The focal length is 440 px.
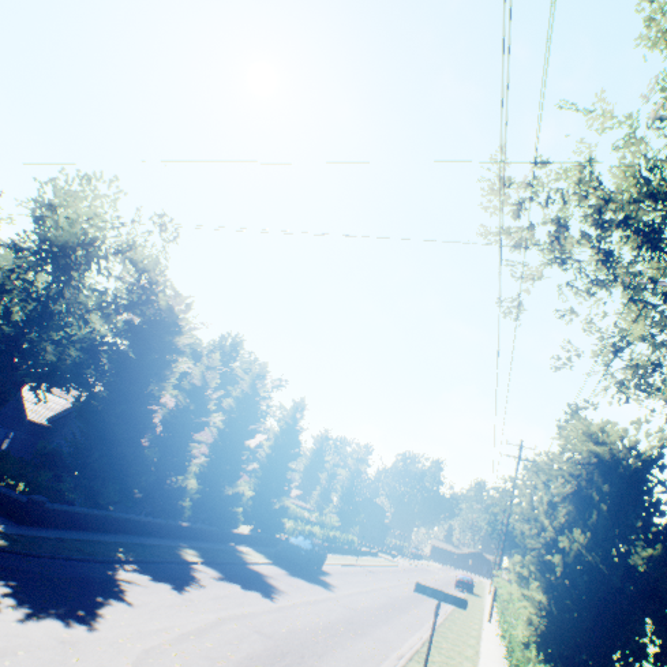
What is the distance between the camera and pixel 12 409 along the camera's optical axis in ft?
98.0

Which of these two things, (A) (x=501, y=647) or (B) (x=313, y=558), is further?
(B) (x=313, y=558)

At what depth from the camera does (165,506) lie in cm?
2100

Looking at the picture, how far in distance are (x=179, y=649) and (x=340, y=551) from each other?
124ft

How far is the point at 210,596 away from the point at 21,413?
78.2 ft

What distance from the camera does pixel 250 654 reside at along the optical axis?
9.00 metres

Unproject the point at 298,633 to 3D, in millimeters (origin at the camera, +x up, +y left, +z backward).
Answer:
(-8427, 978, -11522)

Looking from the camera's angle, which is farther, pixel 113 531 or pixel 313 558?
pixel 313 558

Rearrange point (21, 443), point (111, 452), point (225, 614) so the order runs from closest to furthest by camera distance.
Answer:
point (225, 614) → point (111, 452) → point (21, 443)

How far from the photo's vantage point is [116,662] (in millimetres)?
6958

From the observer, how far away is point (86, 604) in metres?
9.09

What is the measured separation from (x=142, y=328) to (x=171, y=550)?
31.1 ft

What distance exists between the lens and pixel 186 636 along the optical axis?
8929 millimetres

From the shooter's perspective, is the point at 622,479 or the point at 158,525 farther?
the point at 158,525

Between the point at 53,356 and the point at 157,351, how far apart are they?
4649 mm

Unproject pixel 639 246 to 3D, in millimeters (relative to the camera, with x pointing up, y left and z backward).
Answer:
(2979, -10752, -15074)

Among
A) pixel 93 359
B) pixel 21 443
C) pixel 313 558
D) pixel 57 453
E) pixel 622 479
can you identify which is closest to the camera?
pixel 622 479

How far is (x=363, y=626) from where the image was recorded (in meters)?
14.6

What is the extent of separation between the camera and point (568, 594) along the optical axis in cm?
636

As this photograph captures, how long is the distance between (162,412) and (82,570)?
9364mm

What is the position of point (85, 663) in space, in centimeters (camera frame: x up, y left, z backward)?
(-522, 389, -663)

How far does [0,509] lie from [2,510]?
93mm

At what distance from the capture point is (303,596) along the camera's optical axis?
16587 mm
